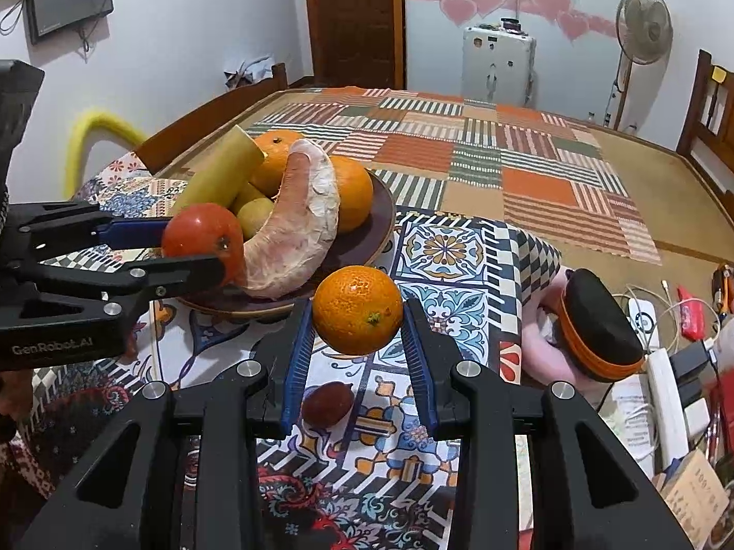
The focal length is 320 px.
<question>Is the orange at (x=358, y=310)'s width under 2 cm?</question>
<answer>no</answer>
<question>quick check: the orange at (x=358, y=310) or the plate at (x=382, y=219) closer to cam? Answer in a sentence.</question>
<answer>Weighing the orange at (x=358, y=310) against the plate at (x=382, y=219) for camera distance, the nearer is the orange.</answer>
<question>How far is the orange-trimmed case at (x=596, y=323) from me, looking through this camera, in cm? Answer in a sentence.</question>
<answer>The estimated depth of the orange-trimmed case at (x=596, y=323) from the camera is 25.1 cm.</answer>
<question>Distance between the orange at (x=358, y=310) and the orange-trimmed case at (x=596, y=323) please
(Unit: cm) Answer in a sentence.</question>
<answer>The orange at (x=358, y=310) and the orange-trimmed case at (x=596, y=323) sit about 29.6 cm from each other.</answer>
